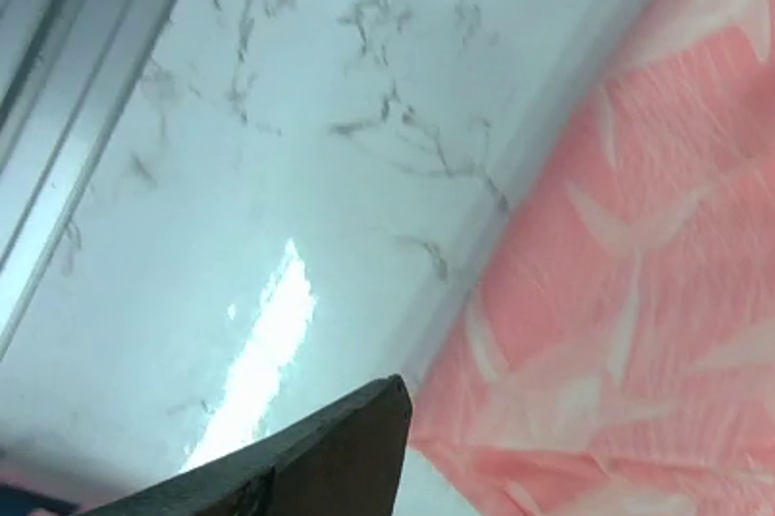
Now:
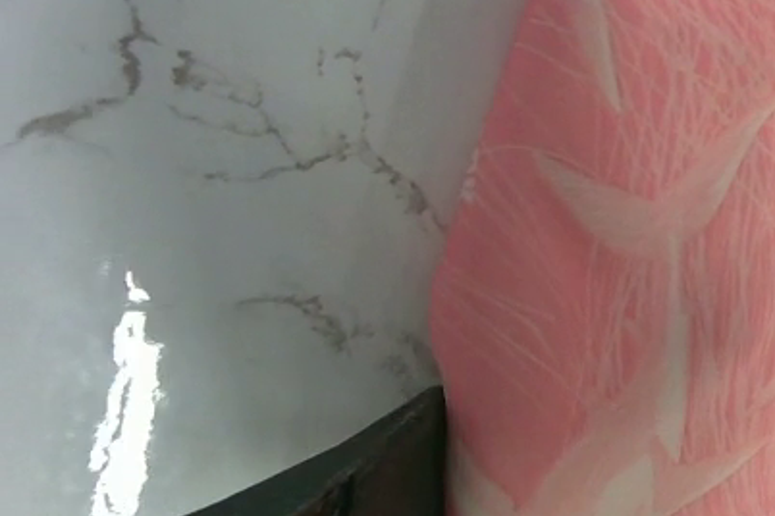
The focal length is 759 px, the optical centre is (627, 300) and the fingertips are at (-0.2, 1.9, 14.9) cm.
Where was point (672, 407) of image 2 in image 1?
[620, 352]
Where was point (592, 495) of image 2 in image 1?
[564, 384]
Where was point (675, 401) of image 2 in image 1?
[623, 349]
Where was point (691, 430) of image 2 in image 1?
[631, 372]
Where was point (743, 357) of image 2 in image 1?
[674, 338]
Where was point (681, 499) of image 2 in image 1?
[617, 416]
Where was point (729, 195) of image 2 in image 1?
[677, 234]
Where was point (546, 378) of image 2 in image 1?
[544, 302]
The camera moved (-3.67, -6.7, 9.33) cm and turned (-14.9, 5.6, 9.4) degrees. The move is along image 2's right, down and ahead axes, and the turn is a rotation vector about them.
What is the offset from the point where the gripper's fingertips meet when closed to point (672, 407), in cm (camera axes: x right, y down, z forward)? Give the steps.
Same point in image 1: (620, 352)
Lens distortion: small
Without the rotation = (620, 352) rotated by (14.9, -5.6, -9.4) degrees = (537, 160)
Shift in y = 160 - 407 = -247 px
Pixels from centre = 160 - 300 = -140 px
Depth = (focal length · move down - pixels from centre · move ahead) / shift = (759 · (-6.7) - (-140) · 9.33) / (-247) = (-5085.3 - (-1306.2)) / (-247) = -3779.1 / (-247) = 15.3 cm
Right of the camera = (x - centre x) · depth / focal length = (672 - 627) · 15.3 / 759 = 0.9 cm
Down from the camera = (y - centre y) · depth / focal length = (407 - 300) · 15.3 / 759 = 2.2 cm
From the fingertips = (right, down, depth) - fingertips = (0.9, 2.2, 15.3) - (-0.2, 1.9, 14.9) = (1.1, 0.3, 0.4) cm
Between the fingers? yes
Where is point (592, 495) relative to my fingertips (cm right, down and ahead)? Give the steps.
Same point in image 1: (564, 384)
Lens distortion: small
Without the rotation = (564, 384) rotated by (14.9, -5.6, -9.4) degrees = (487, 202)
Shift in y = 202 - 495 = -293 px
Pixels from centre = 202 - 300 = -98 px
Depth = (focal length · move down - pixels from centre · move ahead) / shift = (759 · (-6.7) - (-98) · 9.33) / (-293) = (-5085.3 - (-914.34)) / (-293) = -4170.96 / (-293) = 14.2 cm
Right of the camera = (x - centre x) · depth / focal length = (592 - 627) · 14.2 / 759 = -0.7 cm
Down from the camera = (y - centre y) · depth / focal length = (495 - 300) · 14.2 / 759 = 3.6 cm
From the fingertips = (right, down, depth) - fingertips = (-0.7, 3.6, 14.2) - (-0.2, 1.9, 14.9) = (-0.5, 1.7, -0.7) cm
Between the fingers? yes
